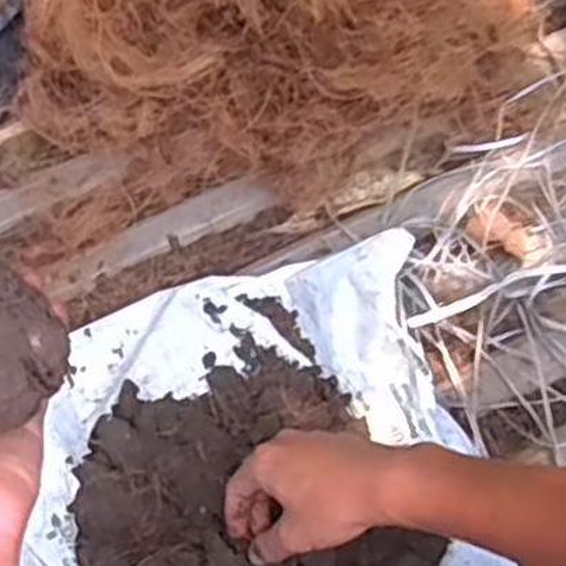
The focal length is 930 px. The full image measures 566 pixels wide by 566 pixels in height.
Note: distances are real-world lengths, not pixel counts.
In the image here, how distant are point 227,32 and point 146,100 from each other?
0.271 feet

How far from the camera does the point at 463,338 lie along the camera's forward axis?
29.98 inches

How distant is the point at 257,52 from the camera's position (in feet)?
2.42

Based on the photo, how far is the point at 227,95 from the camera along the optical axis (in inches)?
29.93

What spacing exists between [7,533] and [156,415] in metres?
0.38

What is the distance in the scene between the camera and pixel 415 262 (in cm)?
78.3

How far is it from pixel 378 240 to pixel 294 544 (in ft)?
0.84

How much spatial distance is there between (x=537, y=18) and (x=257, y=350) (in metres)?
0.39

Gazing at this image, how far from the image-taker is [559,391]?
2.524 feet

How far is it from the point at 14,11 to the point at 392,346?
1.335ft

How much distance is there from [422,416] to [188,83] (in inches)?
12.45

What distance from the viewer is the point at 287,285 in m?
0.77

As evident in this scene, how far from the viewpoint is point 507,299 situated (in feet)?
2.55

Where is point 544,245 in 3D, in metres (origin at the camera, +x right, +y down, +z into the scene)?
(0.219, -0.031, 0.802)

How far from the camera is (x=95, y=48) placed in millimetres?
735

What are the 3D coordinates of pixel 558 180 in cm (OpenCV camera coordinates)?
(23.6, -8.8, 82.3)

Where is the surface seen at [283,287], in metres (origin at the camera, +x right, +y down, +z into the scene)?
(0.000, 0.004, 0.772)

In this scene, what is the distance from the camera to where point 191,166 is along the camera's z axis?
2.680ft

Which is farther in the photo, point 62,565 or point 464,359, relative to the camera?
point 464,359

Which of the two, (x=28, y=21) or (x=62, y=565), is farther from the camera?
(x=28, y=21)
